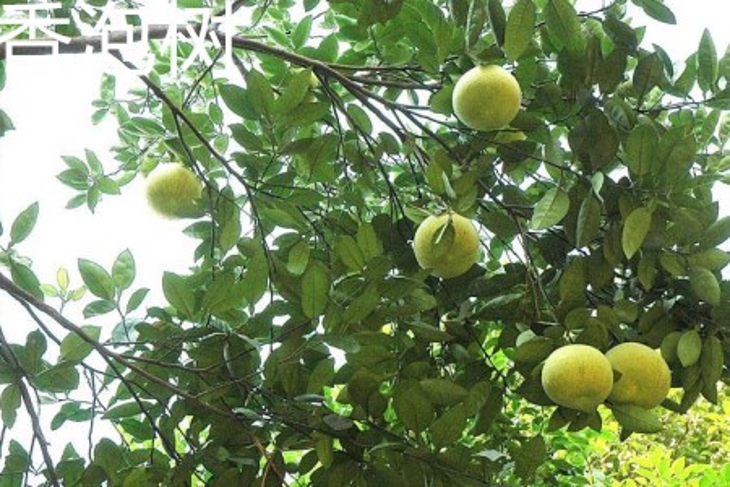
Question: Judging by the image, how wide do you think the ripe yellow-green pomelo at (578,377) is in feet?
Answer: 0.4 ft.

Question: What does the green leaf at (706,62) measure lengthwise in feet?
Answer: 0.4 ft.

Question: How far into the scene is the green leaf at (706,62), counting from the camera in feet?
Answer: 10.9 ft.

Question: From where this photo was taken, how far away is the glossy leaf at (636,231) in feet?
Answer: 10.0 ft.

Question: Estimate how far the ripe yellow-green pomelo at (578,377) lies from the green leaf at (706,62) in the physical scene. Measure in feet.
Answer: 2.6 ft.

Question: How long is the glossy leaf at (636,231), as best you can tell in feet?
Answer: 0.3 ft.

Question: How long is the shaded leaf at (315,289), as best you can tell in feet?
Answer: 0.3 ft.

